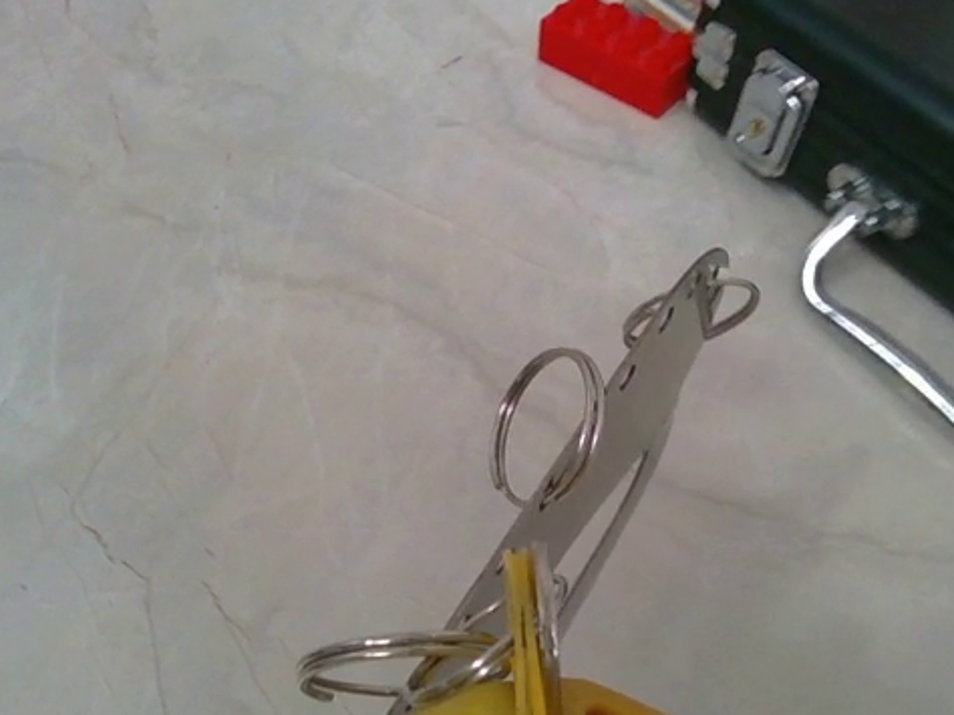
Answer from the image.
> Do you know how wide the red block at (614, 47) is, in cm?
3.5
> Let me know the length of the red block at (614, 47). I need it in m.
0.067
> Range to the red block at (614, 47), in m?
0.327
